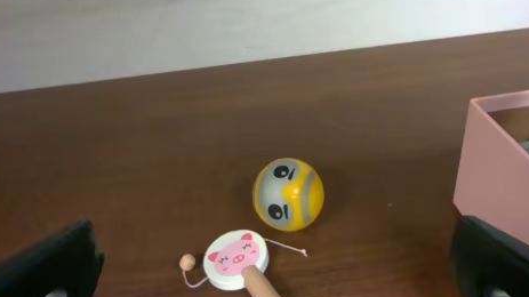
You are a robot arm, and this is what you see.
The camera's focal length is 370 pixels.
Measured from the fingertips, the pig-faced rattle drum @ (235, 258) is 20.5 cm away.
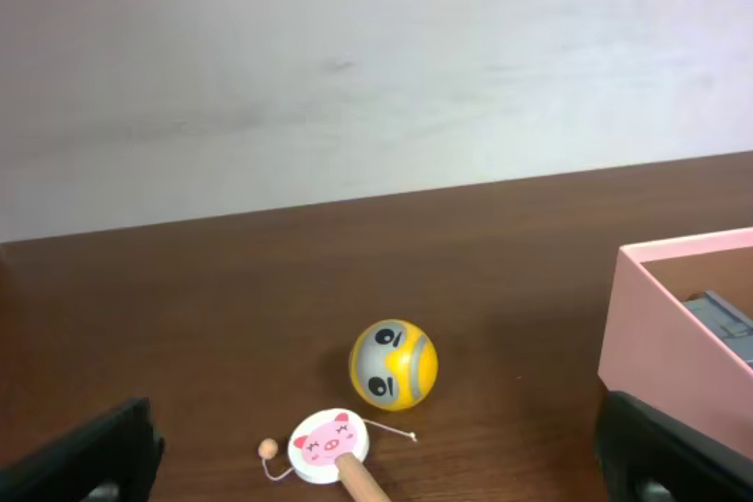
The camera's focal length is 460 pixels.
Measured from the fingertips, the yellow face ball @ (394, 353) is 18.8 cm away.
